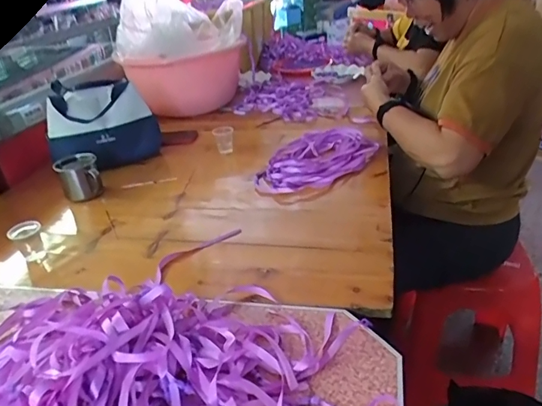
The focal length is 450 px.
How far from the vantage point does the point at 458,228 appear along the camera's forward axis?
104.1cm

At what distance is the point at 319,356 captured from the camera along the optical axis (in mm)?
526

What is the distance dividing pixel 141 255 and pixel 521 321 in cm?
84.6

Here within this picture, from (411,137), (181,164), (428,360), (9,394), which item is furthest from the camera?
(428,360)

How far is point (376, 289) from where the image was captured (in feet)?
1.996

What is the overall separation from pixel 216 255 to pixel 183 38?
0.799 metres

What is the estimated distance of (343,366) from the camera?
0.508 metres

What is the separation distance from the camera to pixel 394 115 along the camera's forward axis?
0.899 metres

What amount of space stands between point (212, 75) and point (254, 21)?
58.2cm

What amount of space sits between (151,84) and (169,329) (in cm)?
99.0

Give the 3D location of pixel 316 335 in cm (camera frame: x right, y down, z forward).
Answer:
(5.6, 16.2, 55.2)

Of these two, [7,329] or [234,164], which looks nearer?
[7,329]

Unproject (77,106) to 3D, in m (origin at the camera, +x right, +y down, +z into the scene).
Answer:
(-0.432, -0.215, 1.002)

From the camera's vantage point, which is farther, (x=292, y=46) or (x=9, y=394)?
(x=292, y=46)

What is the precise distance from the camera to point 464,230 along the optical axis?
1.042 m

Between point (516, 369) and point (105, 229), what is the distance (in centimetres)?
100.1

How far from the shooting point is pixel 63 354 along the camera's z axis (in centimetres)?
45.1

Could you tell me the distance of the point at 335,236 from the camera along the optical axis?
742mm

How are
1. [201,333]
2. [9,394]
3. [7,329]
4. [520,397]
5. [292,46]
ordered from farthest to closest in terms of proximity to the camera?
[292,46], [520,397], [7,329], [201,333], [9,394]

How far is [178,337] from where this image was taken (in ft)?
1.643

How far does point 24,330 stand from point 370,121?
86.5cm

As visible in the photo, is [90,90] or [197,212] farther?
[90,90]

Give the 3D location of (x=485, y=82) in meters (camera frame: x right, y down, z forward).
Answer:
(0.318, -0.178, 0.667)
